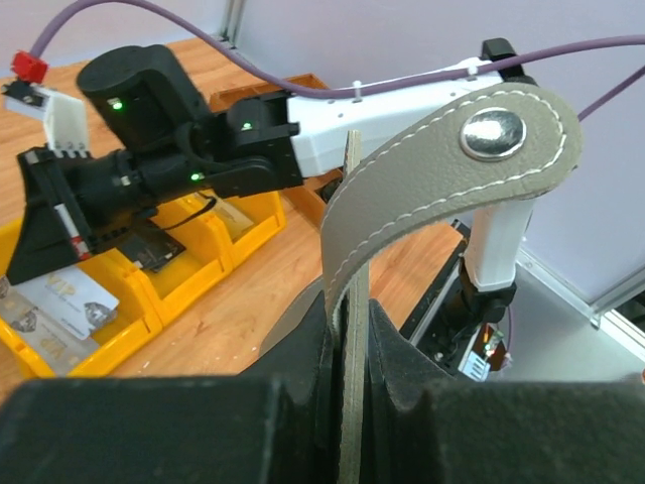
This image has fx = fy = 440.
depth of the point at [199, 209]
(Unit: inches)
The point at [199, 209] sits about 22.2 in away.

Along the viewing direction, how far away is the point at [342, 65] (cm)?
Roughly 92.7 cm from the viewpoint.

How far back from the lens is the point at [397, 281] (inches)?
Its depth is about 28.4 in.

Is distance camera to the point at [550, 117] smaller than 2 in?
nope

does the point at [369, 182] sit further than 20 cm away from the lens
nope

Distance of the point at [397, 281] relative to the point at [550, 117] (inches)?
It's about 26.1 in.

